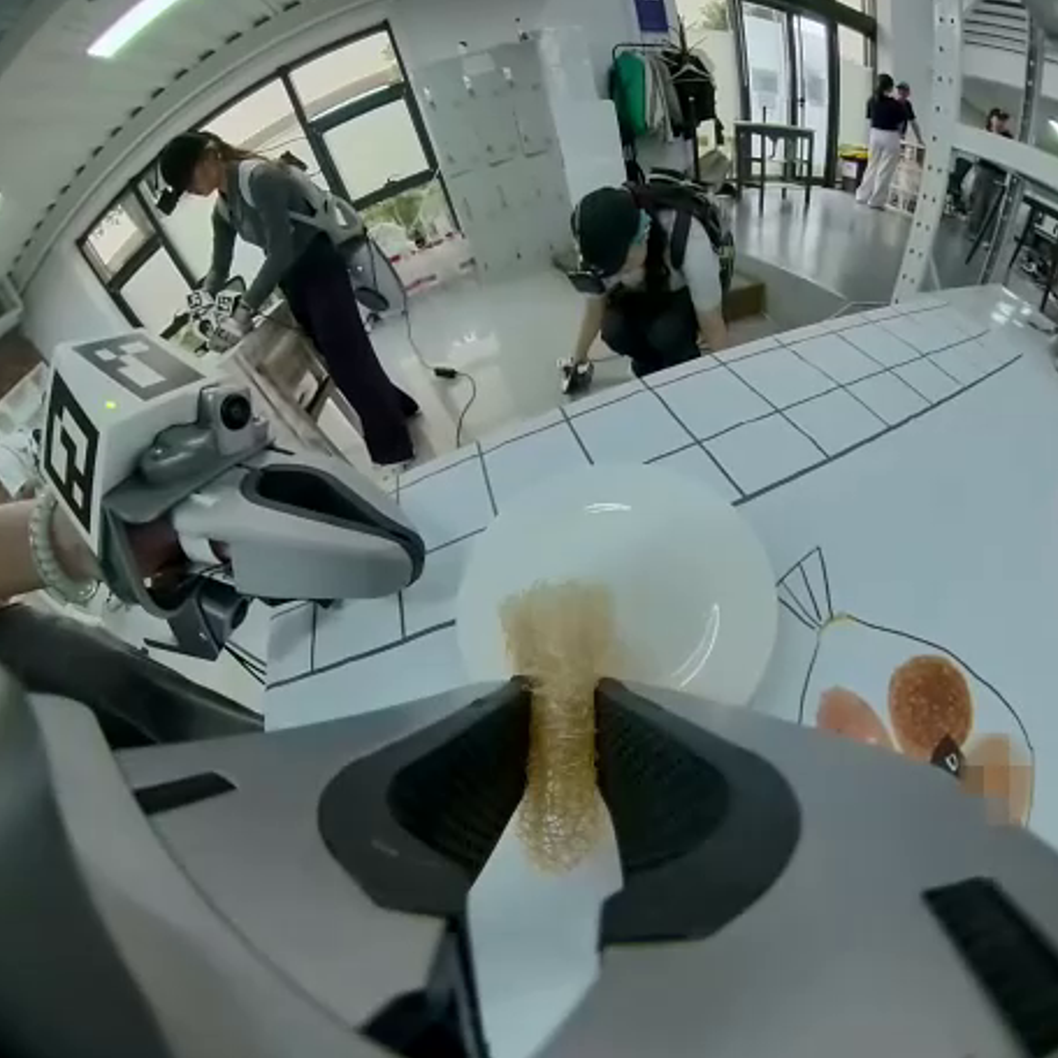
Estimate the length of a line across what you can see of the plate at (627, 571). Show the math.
Physical span ≈ 15.4 cm
Edge pixels: (466, 563), (776, 592)
Apparent span = √((776 − 466)² + (592 − 563)²) = 311 px
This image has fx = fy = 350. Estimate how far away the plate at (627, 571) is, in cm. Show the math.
Depth = focal length × physical span / apparent span = 350 × 15.4 / 311 = 17.3 cm
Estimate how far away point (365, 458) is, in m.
1.527
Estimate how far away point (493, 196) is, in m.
2.161
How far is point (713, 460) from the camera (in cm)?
20.5
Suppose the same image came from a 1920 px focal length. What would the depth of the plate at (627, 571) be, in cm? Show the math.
Depth = focal length × physical span / apparent span = 1920 × 15.4 / 311 = 95.1 cm
